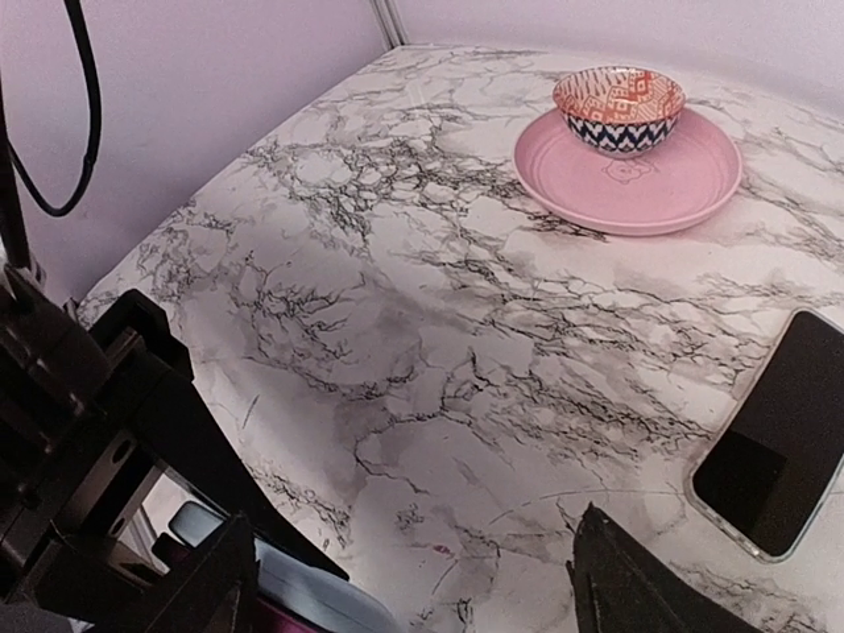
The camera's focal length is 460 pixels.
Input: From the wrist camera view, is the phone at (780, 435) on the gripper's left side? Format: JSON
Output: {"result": false}
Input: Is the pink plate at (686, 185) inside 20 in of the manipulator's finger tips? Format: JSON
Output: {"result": true}
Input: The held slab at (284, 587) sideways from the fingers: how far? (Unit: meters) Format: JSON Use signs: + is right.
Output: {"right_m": -0.034}
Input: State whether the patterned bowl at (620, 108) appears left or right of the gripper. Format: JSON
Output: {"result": "right"}
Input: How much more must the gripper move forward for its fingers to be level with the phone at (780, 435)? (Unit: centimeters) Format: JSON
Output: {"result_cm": 7.2}
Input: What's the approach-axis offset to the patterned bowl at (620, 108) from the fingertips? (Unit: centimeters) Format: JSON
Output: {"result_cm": 36.2}
